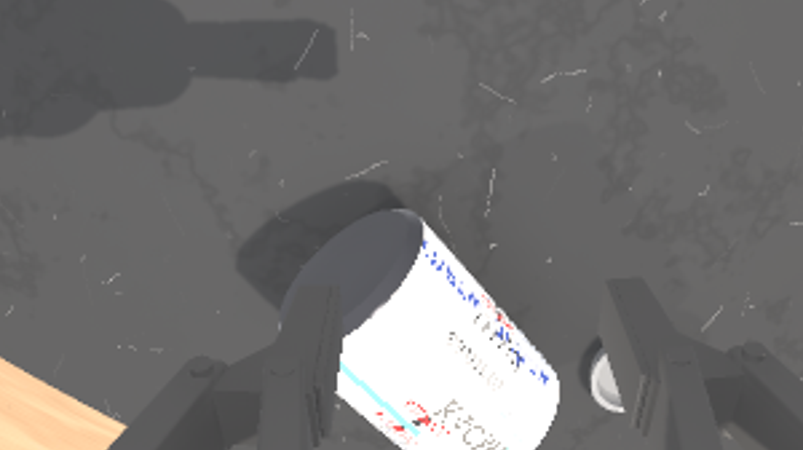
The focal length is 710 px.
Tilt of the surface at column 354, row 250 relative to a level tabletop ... 90°
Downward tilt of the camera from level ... 61°
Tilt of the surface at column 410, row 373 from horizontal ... 9°
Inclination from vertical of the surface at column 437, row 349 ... 59°
